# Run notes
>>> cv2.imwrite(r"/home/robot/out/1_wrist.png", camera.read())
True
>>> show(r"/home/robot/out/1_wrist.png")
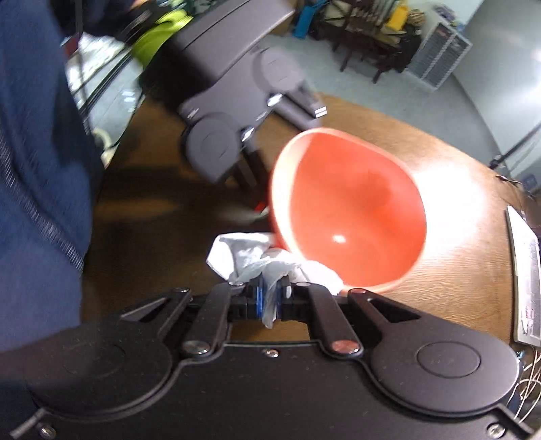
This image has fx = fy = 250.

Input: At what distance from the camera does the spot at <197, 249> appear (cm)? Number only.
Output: 27.0
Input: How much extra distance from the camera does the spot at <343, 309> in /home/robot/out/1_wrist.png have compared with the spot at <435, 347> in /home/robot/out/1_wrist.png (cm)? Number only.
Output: 3.8
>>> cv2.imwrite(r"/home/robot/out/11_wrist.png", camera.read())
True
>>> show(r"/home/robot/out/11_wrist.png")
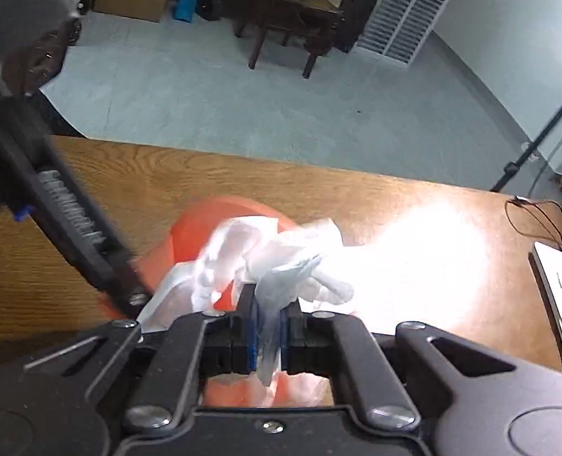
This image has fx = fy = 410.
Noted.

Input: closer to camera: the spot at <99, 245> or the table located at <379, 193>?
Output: spot at <99, 245>
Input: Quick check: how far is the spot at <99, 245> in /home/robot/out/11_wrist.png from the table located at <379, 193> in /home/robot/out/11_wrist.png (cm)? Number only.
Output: 40.8
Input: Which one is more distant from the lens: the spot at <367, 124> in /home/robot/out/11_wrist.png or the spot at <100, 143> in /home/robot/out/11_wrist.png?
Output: spot at <367, 124> in /home/robot/out/11_wrist.png
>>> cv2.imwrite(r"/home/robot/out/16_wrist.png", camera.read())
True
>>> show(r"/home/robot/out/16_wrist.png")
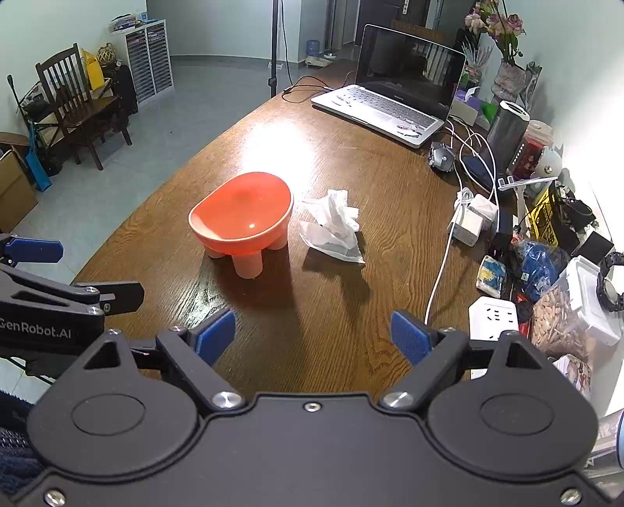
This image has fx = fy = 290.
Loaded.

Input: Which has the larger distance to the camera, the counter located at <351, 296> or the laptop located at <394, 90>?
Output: laptop
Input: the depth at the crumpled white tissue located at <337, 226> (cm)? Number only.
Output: 40.2
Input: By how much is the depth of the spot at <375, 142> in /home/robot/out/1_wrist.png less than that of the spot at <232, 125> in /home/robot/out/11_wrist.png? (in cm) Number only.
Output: 132.3
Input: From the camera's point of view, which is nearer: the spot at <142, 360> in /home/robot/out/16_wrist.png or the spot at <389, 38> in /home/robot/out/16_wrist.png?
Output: spot at <142, 360> in /home/robot/out/16_wrist.png
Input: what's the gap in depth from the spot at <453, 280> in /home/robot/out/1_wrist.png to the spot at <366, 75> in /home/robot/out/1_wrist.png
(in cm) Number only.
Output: 162.5
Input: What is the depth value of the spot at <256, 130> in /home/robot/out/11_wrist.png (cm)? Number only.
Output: 179.3
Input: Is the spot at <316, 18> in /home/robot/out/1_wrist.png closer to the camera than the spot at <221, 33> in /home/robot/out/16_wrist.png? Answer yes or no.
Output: Yes.
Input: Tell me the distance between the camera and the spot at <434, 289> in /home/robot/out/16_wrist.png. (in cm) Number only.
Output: 38.9
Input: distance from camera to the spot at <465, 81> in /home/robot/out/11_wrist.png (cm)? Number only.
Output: 338.1
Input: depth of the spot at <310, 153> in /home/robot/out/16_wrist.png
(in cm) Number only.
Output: 58.1
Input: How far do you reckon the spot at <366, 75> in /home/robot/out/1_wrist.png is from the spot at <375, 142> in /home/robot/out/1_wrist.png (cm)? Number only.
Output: 205.4
